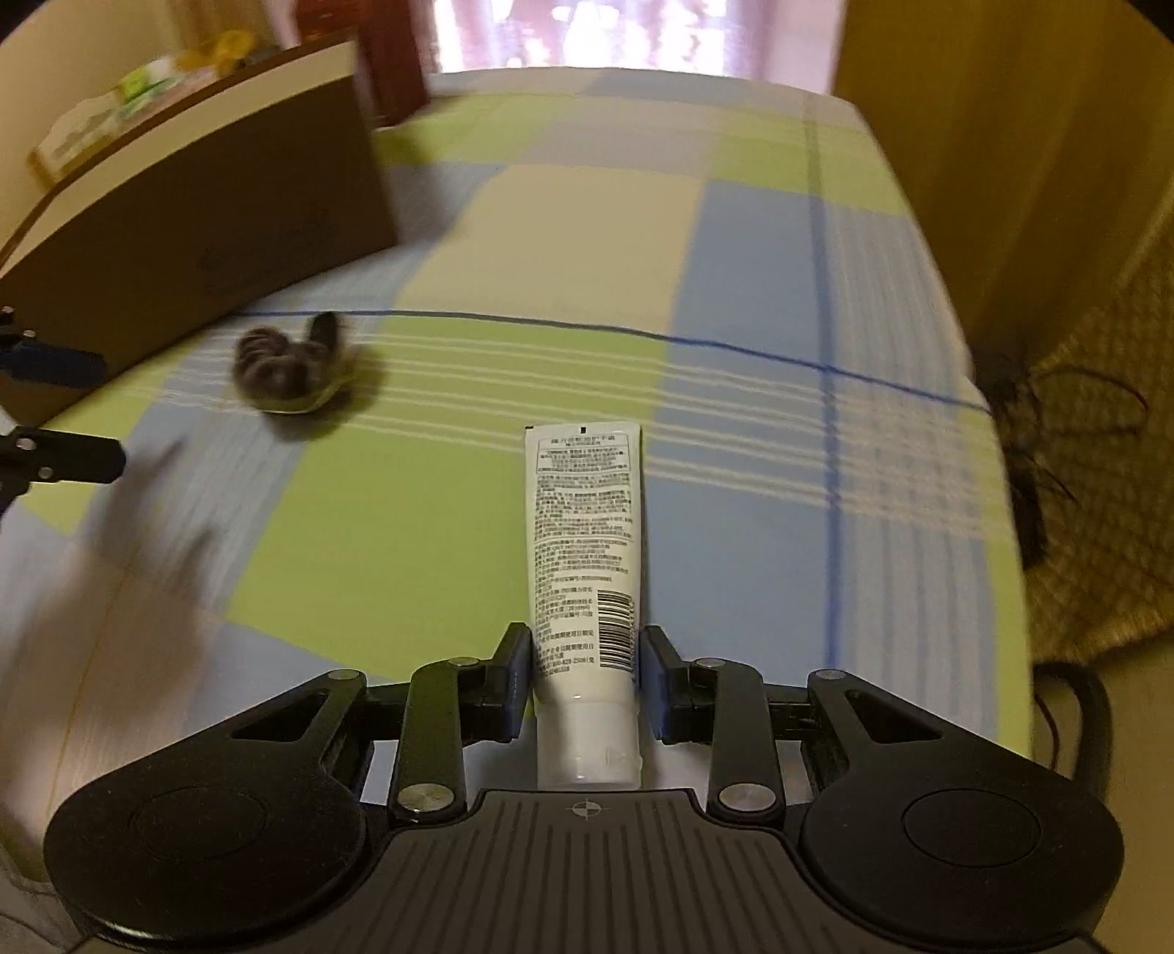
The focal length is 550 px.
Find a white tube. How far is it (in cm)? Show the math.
Position in the image: (584, 558)
Edges: (528, 606), (641, 605)
Span in the image = sqrt((641 - 528)^2 + (606 - 605)^2) = 113 px
Real span ≈ 3.2 cm
Distance = focal length * real span / span in the image = 550 * 3.2 / 113 = 15.6 cm
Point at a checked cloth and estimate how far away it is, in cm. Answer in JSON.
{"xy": [734, 294], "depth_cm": 26.3}
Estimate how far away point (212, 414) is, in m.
0.244
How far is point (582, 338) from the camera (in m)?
0.249
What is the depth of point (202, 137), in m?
0.195
